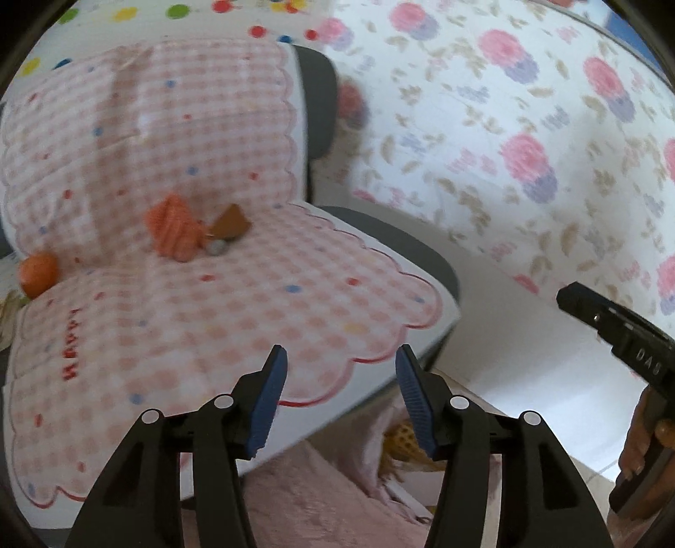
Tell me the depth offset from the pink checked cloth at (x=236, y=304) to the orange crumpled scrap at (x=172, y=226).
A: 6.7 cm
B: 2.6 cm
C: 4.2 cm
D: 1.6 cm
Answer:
C
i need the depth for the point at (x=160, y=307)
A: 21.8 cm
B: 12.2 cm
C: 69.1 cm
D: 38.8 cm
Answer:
A
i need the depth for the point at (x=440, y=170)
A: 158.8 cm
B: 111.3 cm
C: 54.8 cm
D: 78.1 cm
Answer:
C
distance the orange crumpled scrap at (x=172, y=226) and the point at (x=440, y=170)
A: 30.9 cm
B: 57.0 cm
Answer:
B
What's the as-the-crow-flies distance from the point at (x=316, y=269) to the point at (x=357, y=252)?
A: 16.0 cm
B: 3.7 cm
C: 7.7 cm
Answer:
C
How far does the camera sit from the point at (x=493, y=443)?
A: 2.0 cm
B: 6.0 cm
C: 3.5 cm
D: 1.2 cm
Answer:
B
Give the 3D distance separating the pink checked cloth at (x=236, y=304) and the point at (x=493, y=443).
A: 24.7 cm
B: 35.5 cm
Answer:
A
